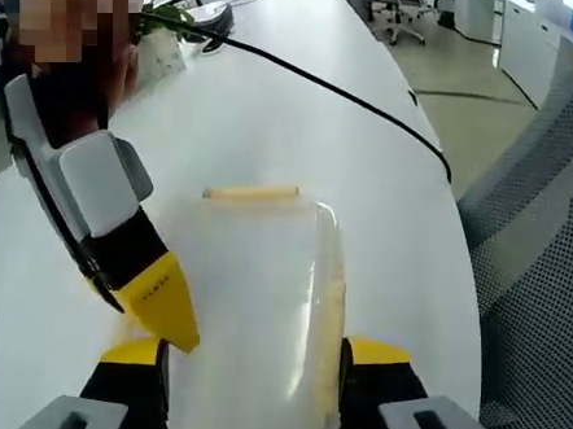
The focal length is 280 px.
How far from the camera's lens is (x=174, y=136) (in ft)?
1.224

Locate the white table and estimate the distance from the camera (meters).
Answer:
(288,118), 0.343 meters

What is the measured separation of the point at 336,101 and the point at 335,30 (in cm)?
34.2

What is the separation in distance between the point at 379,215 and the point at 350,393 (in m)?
0.183

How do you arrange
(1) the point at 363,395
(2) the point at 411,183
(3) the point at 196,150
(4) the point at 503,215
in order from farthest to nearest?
(3) the point at 196,150 > (2) the point at 411,183 > (4) the point at 503,215 > (1) the point at 363,395

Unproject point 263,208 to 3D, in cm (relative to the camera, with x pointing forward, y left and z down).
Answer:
(26.2, 2.2, -0.6)

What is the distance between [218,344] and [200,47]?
0.766 metres

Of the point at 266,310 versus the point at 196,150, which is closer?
the point at 266,310

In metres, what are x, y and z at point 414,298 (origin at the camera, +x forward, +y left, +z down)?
(0.184, -0.096, 0.063)

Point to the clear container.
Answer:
(254,328)

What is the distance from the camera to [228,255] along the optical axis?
0.237 metres

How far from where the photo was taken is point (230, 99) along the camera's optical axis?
1.340 feet

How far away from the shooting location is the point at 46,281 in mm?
251

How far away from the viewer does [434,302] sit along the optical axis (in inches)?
6.99

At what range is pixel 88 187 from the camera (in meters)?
0.067

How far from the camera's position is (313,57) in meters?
0.454

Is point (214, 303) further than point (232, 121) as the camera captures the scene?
No

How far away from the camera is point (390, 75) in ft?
1.235

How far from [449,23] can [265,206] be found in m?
3.564
